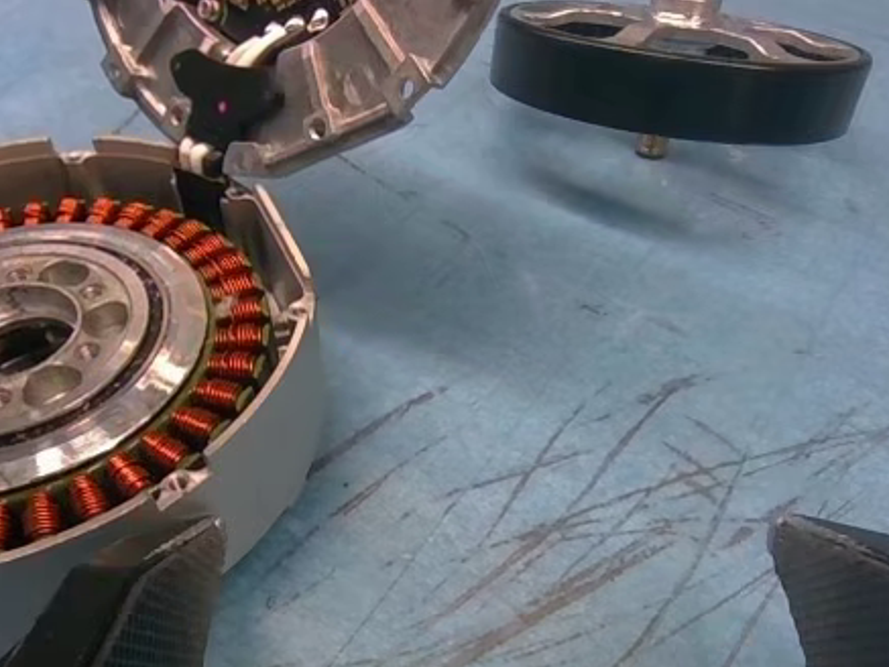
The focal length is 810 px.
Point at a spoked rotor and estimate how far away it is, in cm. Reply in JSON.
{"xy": [680, 68], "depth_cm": 15.4}
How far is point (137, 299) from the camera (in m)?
0.123
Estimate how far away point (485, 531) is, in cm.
13.2
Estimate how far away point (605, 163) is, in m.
0.200
